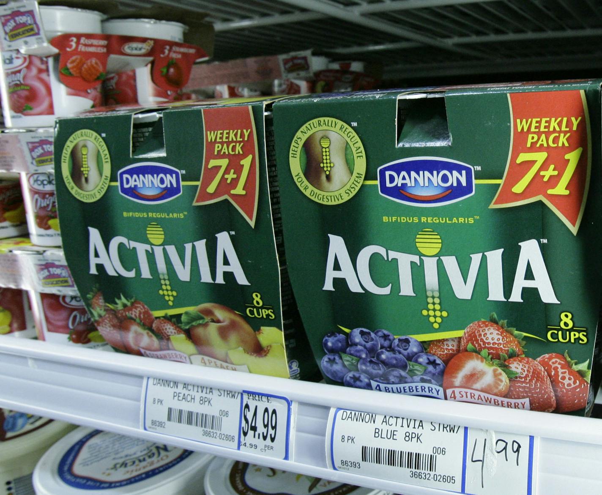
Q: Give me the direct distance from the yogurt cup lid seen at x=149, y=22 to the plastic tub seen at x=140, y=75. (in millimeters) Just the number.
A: 40
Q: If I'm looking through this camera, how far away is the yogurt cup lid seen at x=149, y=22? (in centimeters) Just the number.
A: 65.0
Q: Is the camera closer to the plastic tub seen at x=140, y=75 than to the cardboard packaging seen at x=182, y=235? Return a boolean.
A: false
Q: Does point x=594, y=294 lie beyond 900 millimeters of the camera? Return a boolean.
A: false
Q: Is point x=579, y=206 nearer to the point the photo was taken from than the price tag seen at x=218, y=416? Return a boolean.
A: true
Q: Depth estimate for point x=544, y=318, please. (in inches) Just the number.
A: 17.4
